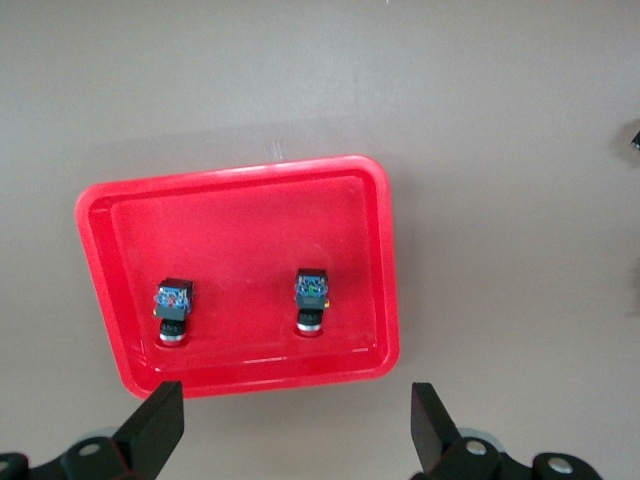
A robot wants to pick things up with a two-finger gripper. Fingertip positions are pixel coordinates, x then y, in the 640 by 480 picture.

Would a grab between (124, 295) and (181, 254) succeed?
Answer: No

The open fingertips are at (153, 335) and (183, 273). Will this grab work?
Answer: Yes

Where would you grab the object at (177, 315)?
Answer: [[149, 304], [201, 315]]

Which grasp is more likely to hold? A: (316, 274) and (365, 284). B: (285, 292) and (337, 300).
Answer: B

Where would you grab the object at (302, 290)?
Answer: [[287, 298], [336, 300]]

